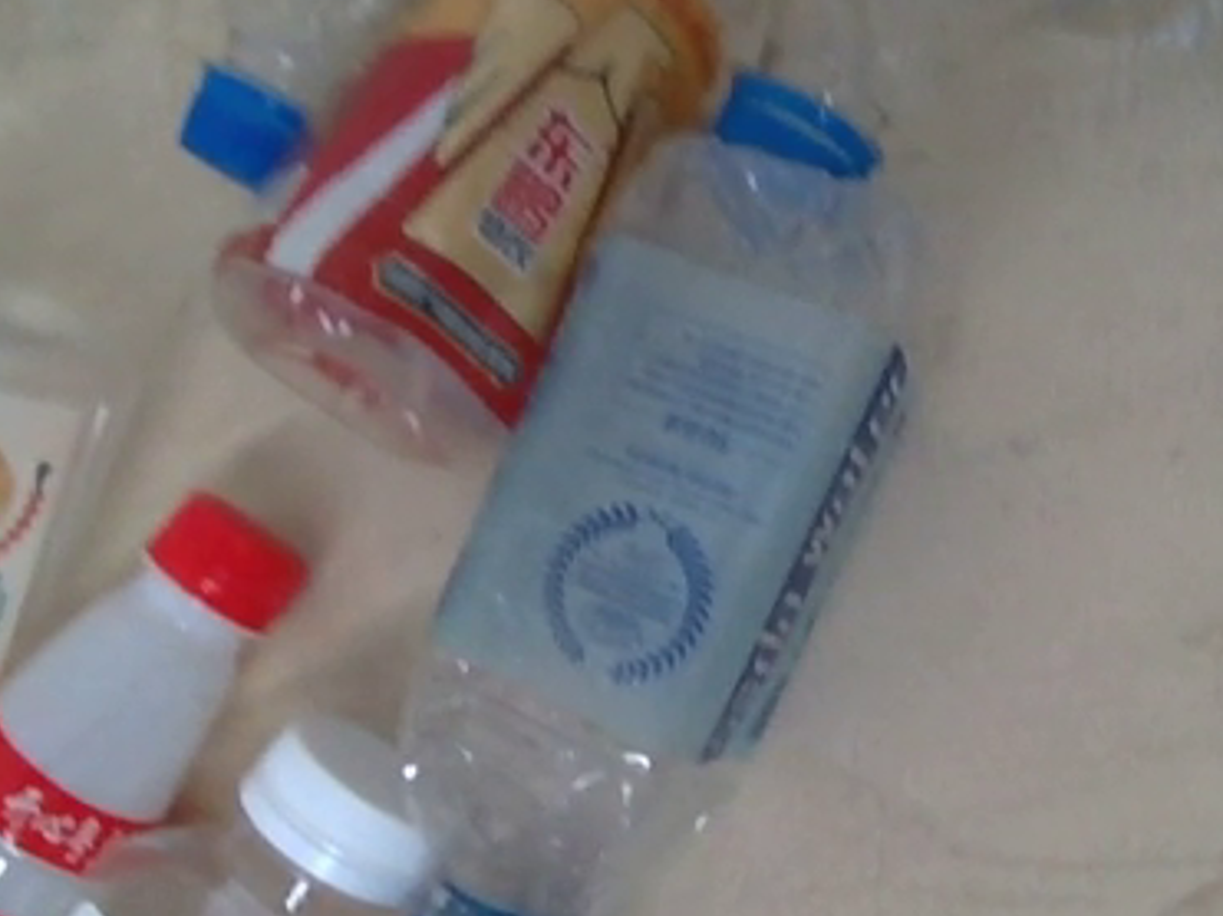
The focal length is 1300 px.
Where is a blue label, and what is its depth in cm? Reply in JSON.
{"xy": [660, 528], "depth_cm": 20.7}
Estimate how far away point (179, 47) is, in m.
0.313
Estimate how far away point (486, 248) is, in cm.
22.0
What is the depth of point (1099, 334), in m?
0.245
